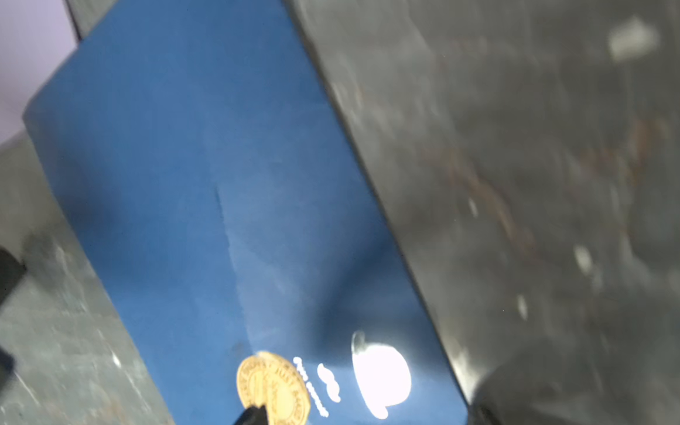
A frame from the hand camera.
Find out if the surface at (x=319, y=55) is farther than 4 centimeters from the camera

Yes

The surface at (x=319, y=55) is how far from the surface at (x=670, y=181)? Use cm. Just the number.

7.2

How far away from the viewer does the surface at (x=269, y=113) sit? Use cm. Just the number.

9.4

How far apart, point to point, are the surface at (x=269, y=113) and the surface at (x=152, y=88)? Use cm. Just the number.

3.7

